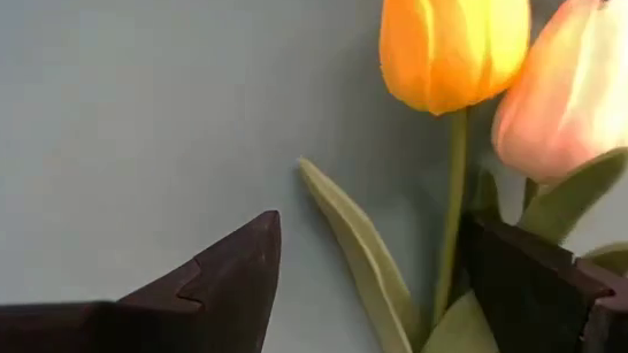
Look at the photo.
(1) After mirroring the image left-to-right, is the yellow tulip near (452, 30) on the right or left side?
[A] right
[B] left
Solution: B
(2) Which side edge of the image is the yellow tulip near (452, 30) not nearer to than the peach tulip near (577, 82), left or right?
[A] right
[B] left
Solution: A
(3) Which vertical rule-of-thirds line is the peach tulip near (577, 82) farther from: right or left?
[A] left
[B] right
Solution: A
